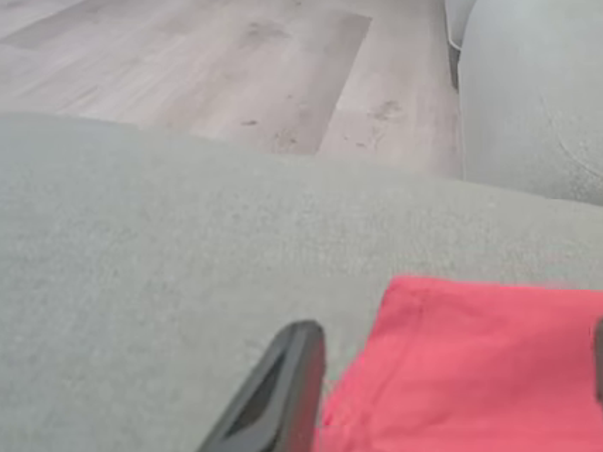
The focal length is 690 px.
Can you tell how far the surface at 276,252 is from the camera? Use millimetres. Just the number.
334
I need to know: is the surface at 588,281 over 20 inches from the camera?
no
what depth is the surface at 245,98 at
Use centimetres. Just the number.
156.1
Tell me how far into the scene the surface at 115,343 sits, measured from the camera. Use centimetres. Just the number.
27.2
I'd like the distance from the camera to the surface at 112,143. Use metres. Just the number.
0.444
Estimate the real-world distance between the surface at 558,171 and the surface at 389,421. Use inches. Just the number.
18.3
